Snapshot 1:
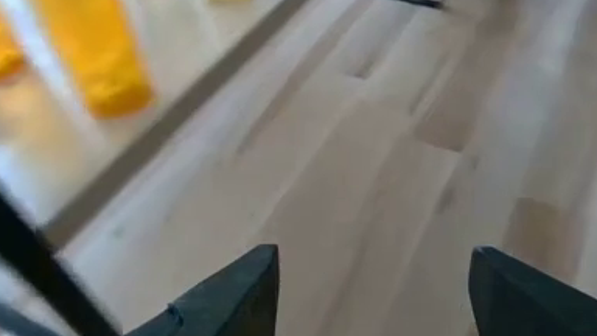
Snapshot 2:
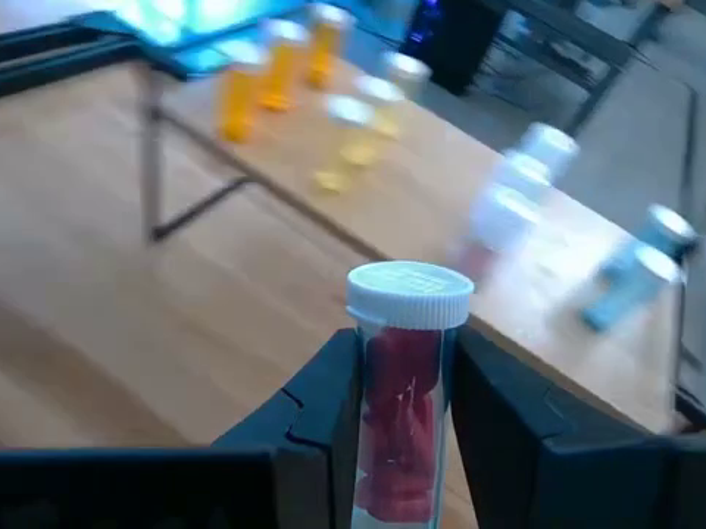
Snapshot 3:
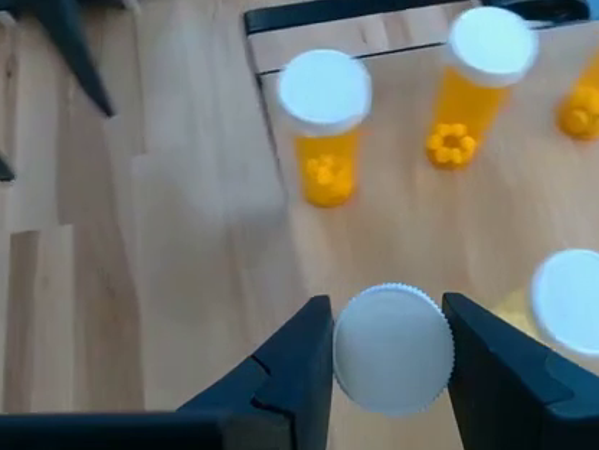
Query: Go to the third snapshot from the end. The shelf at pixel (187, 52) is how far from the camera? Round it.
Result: 19cm
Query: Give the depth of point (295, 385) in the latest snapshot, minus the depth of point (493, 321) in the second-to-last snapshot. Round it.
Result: -23cm
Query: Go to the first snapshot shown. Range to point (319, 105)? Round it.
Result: 39cm
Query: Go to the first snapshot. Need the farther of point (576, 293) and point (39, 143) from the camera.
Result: point (39, 143)
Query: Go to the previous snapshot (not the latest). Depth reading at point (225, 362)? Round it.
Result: 38cm
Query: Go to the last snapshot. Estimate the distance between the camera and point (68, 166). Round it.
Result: 37cm
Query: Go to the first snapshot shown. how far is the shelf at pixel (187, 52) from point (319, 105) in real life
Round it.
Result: 21cm
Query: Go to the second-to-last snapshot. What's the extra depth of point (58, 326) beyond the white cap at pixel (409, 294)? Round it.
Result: 27cm
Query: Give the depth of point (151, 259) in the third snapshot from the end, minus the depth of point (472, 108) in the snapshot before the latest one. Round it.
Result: -237cm
